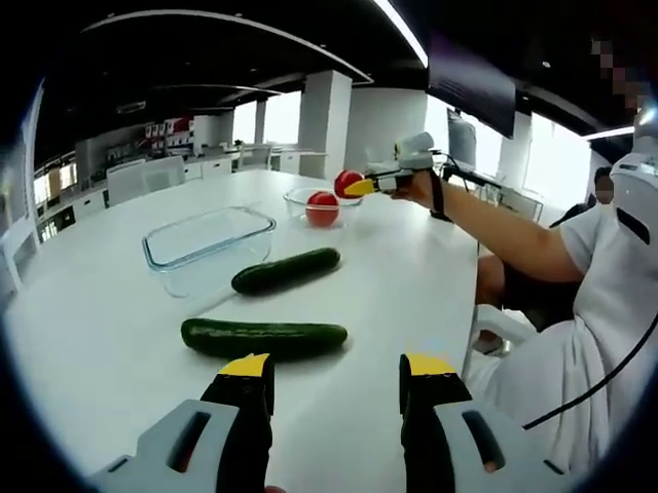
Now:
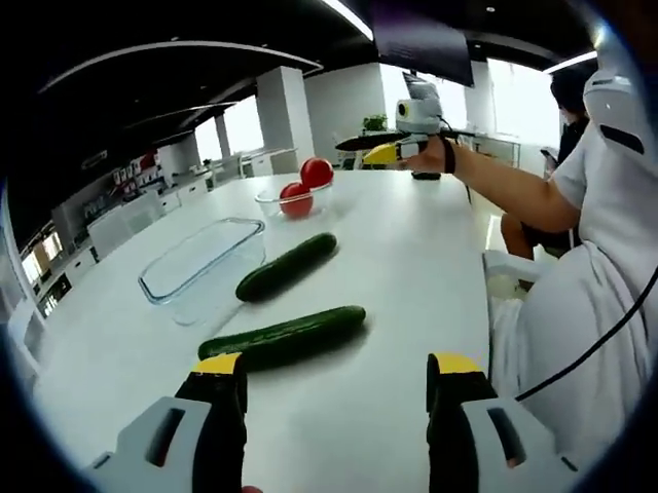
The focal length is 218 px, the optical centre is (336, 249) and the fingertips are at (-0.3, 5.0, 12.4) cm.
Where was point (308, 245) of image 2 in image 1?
[312, 256]
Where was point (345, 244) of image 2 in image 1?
[348, 264]
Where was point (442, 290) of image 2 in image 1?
[426, 330]
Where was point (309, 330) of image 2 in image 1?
[290, 336]
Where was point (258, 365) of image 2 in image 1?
[233, 354]
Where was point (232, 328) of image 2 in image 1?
[219, 313]
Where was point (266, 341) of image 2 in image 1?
[248, 336]
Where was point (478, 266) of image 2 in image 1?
[468, 312]
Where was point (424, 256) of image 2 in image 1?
[419, 292]
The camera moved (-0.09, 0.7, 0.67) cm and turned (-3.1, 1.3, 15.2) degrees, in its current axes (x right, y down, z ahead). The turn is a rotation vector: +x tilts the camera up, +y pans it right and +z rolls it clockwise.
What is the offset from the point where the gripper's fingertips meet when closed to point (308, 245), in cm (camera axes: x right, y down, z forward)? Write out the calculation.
Match in image 1: (312, 256)
Lens distortion: small
With the camera's turn undone = (312, 256) rotated by (3.1, -1.3, -15.2) degrees = (308, 251)
Parallax in y = 251 - 245 = 6 px, too small to triangulate
Estimated depth ≈ 28.9 cm
Right of the camera = (x - centre x) × depth / focal length = (308 - 336) × 28.9 / 218 = -3.7 cm
Down from the camera = (y - centre y) × depth / focal length = (245 - 249) × 28.9 / 218 = -0.5 cm
From the fingertips = (right, down, depth) - fingertips = (-3.7, -0.5, 28.9) - (-0.3, 5.0, 12.4) = (-3.4, -5.5, 16.5) cm
Is that point where the fingertips would close? no
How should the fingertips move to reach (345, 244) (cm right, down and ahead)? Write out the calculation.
Match in image 1: (348, 264)
Lens distortion: small
With the camera's turn undone = (348, 264) rotated by (3.1, -1.3, -15.2) degrees = (345, 249)
Parallax in y = 249 - 244 = 5 px, too small to triangulate
Estimated depth ≈ 33.1 cm
Right of the camera = (x - centre x) × depth / focal length = (345 - 336) × 33.1 / 218 = 1.4 cm
Down from the camera = (y - centre y) × depth / focal length = (244 - 249) × 33.1 / 218 = -0.8 cm
From the fingertips = (right, down, depth) - fingertips = (1.4, -0.8, 33.1) - (-0.3, 5.0, 12.4) = (1.7, -5.8, 20.7) cm
Is that point where the fingertips would close? no
